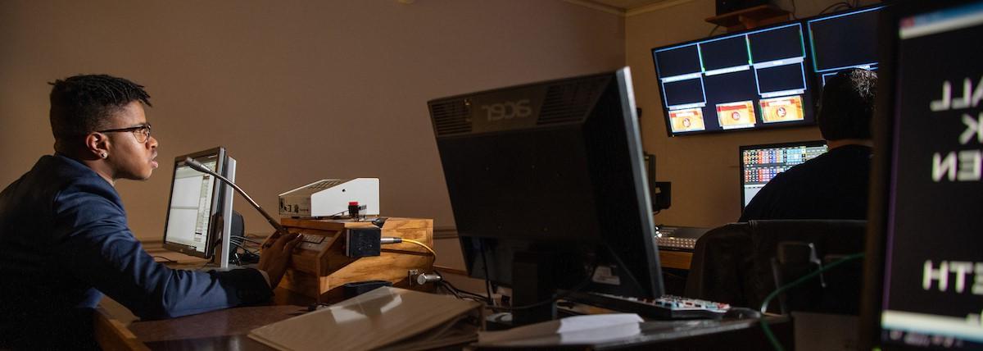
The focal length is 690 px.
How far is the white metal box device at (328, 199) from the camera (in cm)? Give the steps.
Edges: (278, 199), (379, 196)
Physical span parallel to the image plane ≈ 32.9 cm
Span in the image = √((379 − 278)² + (199 − 196)²) = 101 px
Distance from the camera = focal length × physical span ÷ span in the image = 690 × 32.9 ÷ 101 = 224.8 cm
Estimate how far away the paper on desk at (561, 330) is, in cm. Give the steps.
Edges: (479, 334), (639, 326)
Physical span parallel to the image plane ≈ 19.4 cm
Span in the image = √((639 − 479)² + (334 − 326)²) = 160 px
Distance from the camera = focal length × physical span ÷ span in the image = 690 × 19.4 ÷ 160 = 83.7 cm
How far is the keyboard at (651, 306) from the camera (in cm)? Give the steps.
Edges: (571, 299), (731, 307)
Physical span parallel to the image plane ≈ 24.8 cm
Span in the image = √((731 − 571)² + (307 − 299)²) = 160 px
Distance from the camera = focal length × physical span ÷ span in the image = 690 × 24.8 ÷ 160 = 107.0 cm
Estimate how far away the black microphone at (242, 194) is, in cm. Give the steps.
Edges: (186, 156), (287, 230)
Physical span parallel to the image plane ≈ 35.4 cm
Span in the image = √((287 − 186)² + (230 − 156)²) = 125 px
Distance from the camera = focal length × physical span ÷ span in the image = 690 × 35.4 ÷ 125 = 195.4 cm
